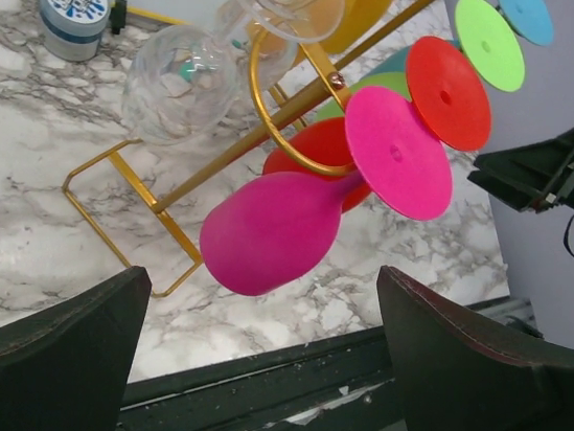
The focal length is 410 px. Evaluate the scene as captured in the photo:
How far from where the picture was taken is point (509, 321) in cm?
81.7

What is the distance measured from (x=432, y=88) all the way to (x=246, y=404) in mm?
411

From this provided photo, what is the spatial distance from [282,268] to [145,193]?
0.22m

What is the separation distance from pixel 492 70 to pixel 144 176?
0.37 metres

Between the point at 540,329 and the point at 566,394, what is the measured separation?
38.18 inches

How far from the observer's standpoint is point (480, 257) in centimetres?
81.5

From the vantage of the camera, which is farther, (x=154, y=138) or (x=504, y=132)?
(x=504, y=132)

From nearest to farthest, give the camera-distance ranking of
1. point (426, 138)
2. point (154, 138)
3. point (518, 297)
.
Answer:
1. point (426, 138)
2. point (154, 138)
3. point (518, 297)

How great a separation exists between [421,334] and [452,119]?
7.09 inches

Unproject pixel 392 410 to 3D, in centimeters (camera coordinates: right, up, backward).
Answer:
(15.7, -29.1, -60.4)

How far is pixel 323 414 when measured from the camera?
53.8 cm

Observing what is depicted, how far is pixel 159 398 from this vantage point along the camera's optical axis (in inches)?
17.22

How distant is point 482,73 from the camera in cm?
27.8

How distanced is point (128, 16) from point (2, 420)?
0.55 metres

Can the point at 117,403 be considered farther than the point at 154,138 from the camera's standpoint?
No

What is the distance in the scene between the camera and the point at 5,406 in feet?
0.23

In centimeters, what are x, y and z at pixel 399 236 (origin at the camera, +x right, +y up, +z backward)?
(19.1, -3.7, -69.8)

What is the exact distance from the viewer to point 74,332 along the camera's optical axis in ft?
0.30

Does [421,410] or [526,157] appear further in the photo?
[526,157]

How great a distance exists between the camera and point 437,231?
759mm

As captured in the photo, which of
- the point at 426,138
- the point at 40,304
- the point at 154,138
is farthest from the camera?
the point at 40,304

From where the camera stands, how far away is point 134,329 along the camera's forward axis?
129 mm

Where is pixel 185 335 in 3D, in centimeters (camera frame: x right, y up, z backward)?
(-11.7, -13.7, -46.5)
